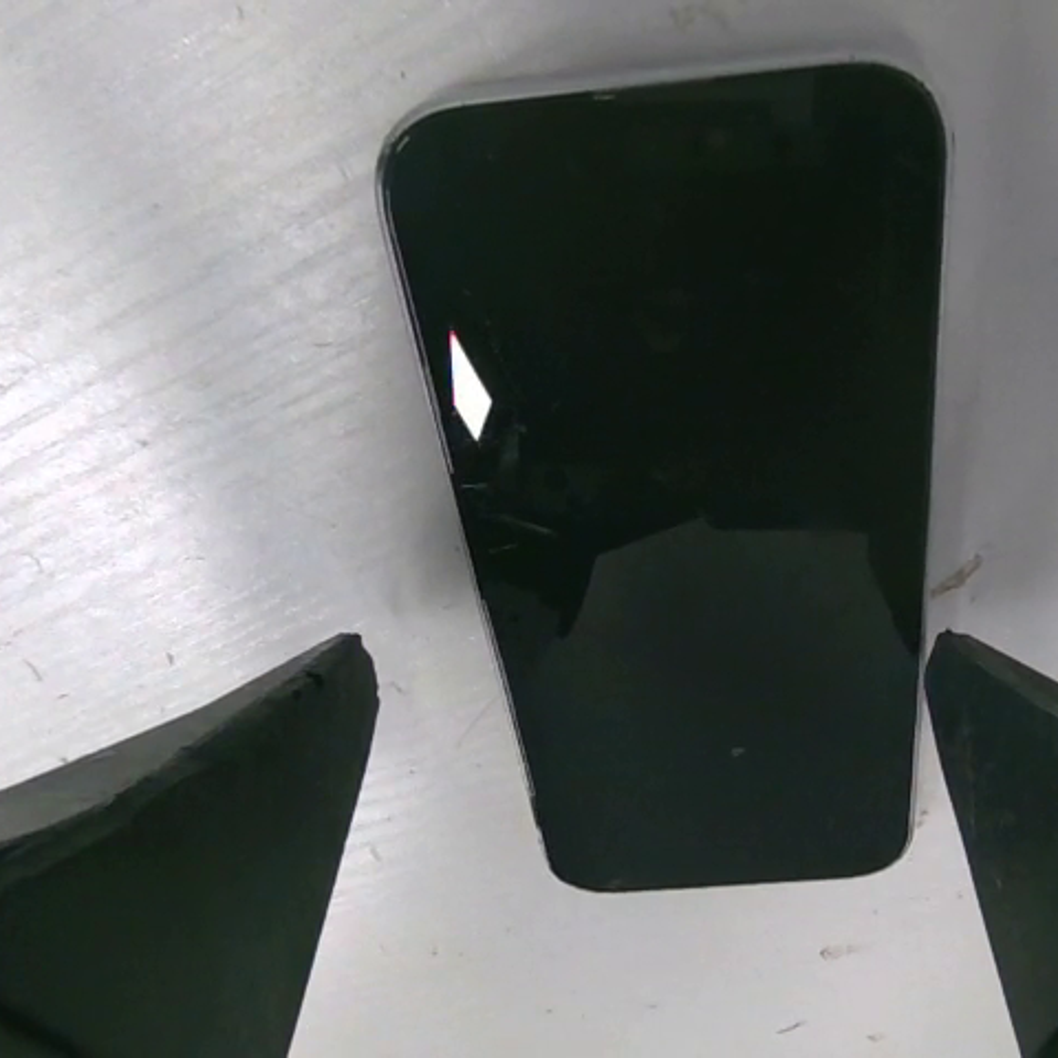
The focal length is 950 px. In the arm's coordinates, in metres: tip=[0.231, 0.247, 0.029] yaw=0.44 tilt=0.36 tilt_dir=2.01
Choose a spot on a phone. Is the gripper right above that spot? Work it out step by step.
Phone: at (695, 463)
Spot straight below the gripper: (652, 624)
Gap right in the picture ~ 0.006 m
Gap up in the picture ~ 0.028 m
Picture right, in the arm's axes = (cos(yaw), sin(yaw)) = (cos(0.44), sin(0.44)) = (0.905, 0.426)
Picture up, in the arm's axes = (-sin(yaw), cos(yaw)) = (-0.426, 0.905)
Move = gap right * picture right + gap up * picture up = 0.006 * (0.905, 0.426) + 0.028 * (-0.426, 0.905) = (-0.006, 0.028) m
New position = tip + move = (0.231, 0.247) + (-0.006, 0.028) = (0.225, 0.275) m
Length of the move = sqrt((-0.006)**2 + 0.028**2) = 0.029 m
Lined up (within 0.02 m)? 0.029 >= 0.02, so no
